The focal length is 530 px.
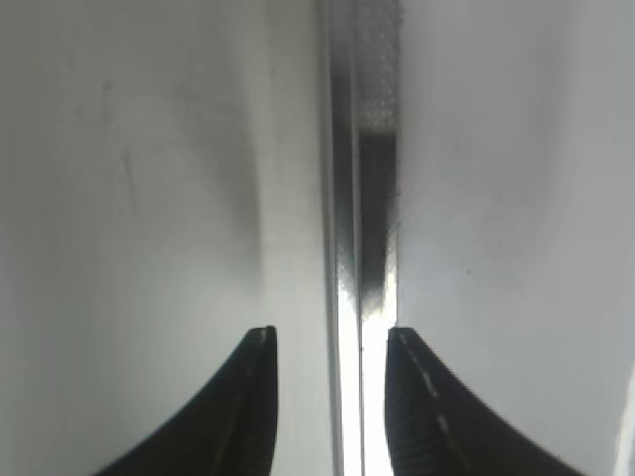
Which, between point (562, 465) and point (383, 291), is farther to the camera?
point (383, 291)

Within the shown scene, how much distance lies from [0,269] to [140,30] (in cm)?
7.4

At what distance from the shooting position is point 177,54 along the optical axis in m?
0.12

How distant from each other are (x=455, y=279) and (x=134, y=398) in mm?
99

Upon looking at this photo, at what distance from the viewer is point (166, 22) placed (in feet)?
0.40

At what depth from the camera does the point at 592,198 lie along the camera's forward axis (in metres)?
0.14

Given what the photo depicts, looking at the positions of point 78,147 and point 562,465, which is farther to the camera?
point 78,147

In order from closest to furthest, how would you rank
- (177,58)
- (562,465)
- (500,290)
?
(562,465), (177,58), (500,290)

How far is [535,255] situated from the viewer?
144 millimetres

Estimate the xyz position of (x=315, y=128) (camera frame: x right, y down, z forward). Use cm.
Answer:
(-0.1, -2.8, 13.3)

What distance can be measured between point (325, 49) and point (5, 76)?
0.251ft

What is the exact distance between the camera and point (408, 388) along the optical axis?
3.68 inches

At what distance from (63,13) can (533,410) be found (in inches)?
6.54

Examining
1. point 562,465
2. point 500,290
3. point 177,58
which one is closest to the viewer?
point 562,465

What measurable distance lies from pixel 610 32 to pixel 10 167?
0.15 metres

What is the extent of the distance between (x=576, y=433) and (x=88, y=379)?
0.484ft

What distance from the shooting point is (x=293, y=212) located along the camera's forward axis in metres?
0.14

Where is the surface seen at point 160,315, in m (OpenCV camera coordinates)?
(-0.044, 0.022, 0.149)

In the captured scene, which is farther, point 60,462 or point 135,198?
point 60,462

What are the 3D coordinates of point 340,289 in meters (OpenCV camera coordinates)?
(0.006, 0.014, 0.147)

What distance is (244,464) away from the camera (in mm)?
81

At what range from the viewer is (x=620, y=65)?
128 millimetres

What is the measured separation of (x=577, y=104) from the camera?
131 millimetres
